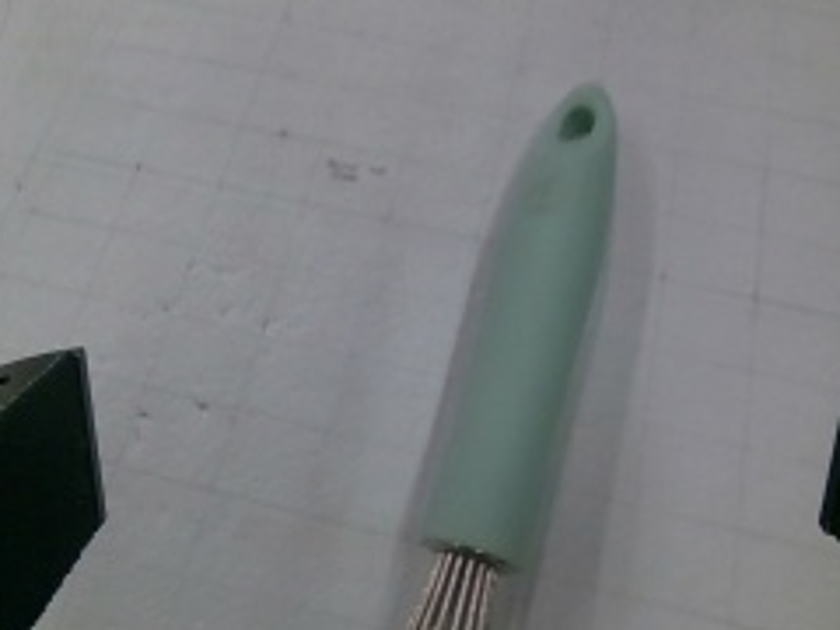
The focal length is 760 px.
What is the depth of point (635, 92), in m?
0.215
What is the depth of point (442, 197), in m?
0.205
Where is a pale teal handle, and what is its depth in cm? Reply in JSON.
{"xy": [512, 404], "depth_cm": 16.0}
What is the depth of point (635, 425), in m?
0.181
